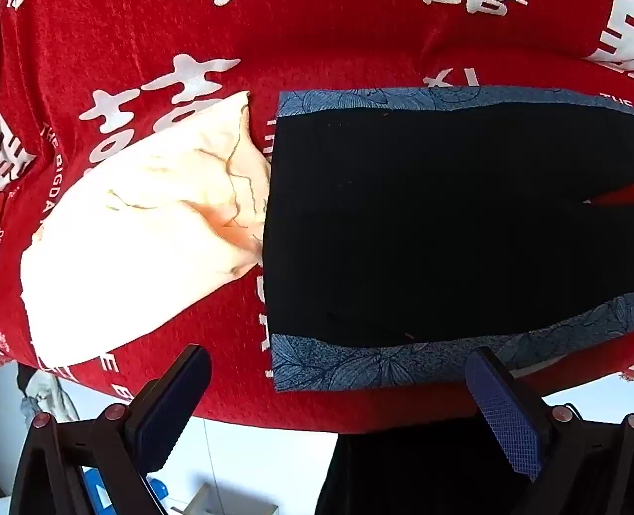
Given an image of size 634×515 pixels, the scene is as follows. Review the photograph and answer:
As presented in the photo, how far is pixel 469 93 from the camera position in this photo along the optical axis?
0.335 m

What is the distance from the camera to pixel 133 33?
31.8cm

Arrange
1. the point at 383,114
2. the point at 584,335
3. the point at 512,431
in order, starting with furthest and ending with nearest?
1. the point at 383,114
2. the point at 584,335
3. the point at 512,431

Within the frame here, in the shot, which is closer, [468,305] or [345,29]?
[468,305]

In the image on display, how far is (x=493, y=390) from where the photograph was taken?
0.272 feet

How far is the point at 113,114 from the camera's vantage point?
45.4cm

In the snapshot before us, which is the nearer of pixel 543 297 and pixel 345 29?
pixel 543 297

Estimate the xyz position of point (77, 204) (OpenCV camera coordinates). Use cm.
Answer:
(-41.1, -8.9, 39.9)

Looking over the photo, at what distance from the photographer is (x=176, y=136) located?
1.244 ft

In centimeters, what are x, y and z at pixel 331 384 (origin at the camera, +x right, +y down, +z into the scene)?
(1.3, 11.8, 26.9)

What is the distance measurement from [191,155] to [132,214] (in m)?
0.112

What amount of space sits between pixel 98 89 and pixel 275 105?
363mm

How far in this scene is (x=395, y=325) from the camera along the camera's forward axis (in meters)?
0.268

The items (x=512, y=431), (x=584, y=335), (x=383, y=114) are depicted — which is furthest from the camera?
(x=383, y=114)

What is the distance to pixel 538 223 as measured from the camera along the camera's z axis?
0.855 ft

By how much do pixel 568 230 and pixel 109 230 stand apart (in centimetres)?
57.7

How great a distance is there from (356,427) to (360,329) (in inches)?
4.28

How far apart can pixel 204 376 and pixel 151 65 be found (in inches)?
20.18

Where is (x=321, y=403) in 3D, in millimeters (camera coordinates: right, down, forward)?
(3, 148, 285)

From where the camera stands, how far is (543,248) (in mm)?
252

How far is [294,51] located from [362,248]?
0.341 m

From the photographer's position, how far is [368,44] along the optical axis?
1.258 ft
